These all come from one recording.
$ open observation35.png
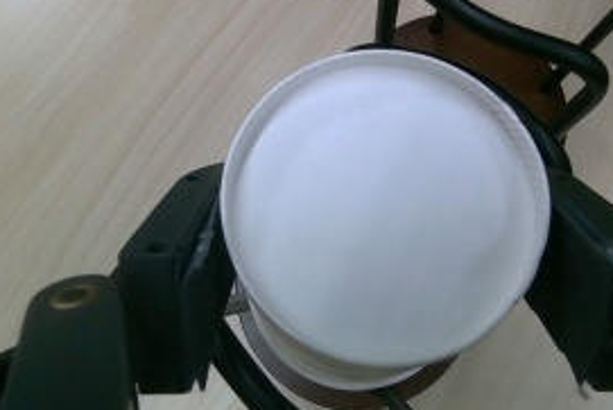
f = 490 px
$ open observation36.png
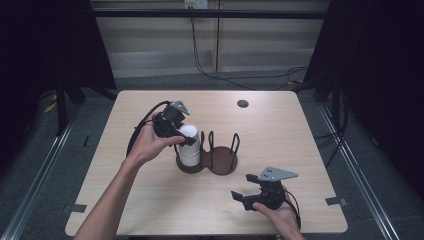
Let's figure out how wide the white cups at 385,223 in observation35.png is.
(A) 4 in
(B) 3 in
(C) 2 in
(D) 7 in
(C)
